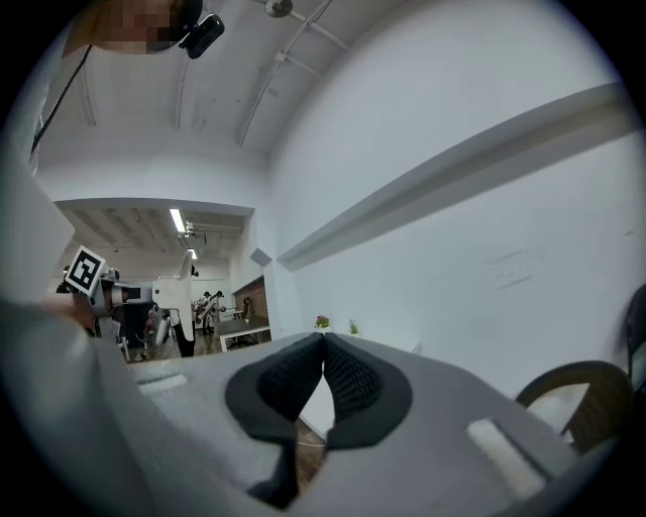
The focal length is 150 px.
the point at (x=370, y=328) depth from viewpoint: 85.5 cm
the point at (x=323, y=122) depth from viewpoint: 97.8 cm
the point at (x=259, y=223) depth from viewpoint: 164.6 cm
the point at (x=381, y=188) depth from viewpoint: 64.1 cm
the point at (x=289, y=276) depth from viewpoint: 164.0 cm
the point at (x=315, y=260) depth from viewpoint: 131.1 cm
